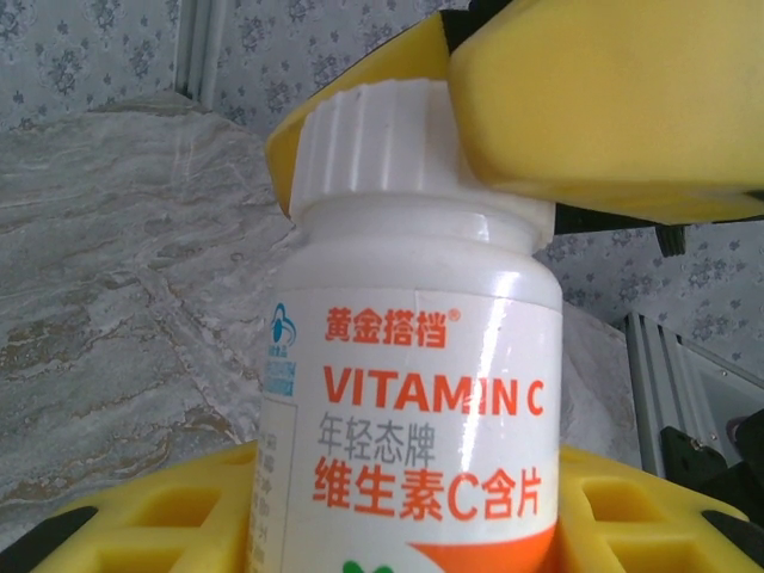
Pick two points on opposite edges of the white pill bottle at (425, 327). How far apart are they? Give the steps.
Real size ≈ 3.8 cm
Edges: (269, 324), (560, 331)
Apparent size = √((560 − 269)² + (331 − 324)²) = 291 px
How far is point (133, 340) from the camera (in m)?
0.343
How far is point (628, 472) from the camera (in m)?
0.074
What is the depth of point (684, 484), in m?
0.429
